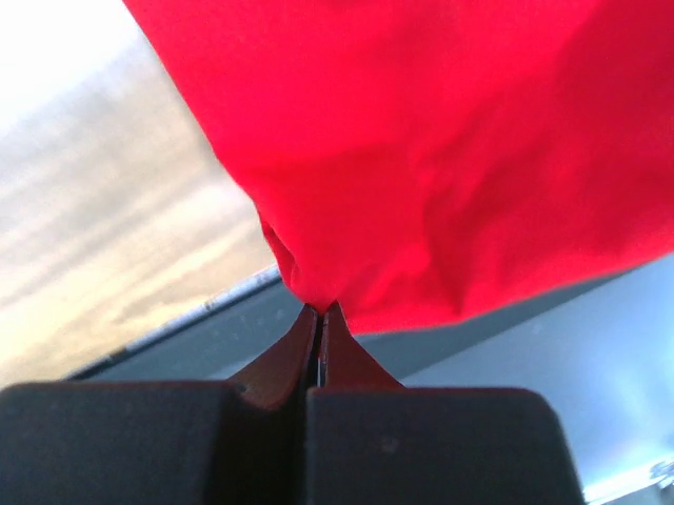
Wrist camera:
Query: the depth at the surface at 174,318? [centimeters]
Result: About 22.9 cm from the camera.
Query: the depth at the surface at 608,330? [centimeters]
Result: About 32.1 cm from the camera.
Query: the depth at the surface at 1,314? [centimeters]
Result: About 20.6 cm from the camera.
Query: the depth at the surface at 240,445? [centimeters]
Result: About 4.3 cm from the camera.
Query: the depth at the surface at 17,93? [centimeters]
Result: About 15.2 cm from the camera.
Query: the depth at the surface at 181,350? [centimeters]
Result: About 24.5 cm from the camera.
